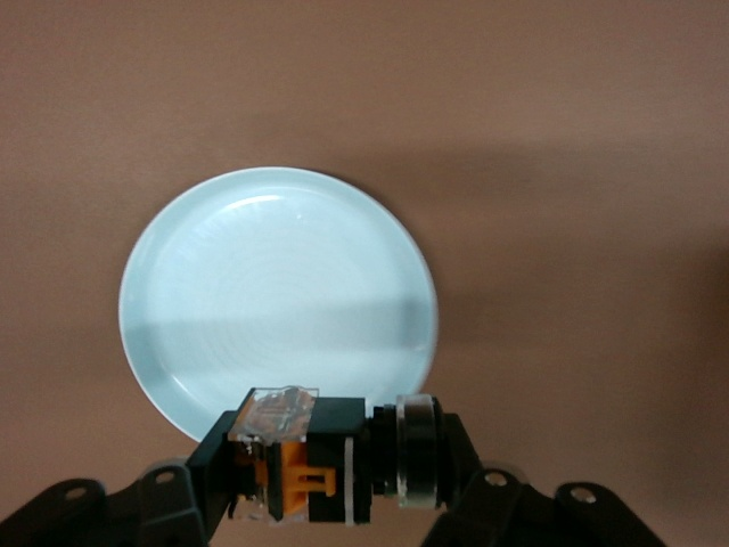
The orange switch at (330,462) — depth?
12.5 cm
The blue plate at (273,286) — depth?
26.7 cm
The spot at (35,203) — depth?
25.4 cm
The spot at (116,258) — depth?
26.4 cm
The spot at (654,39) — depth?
25.2 cm
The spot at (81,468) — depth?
29.6 cm
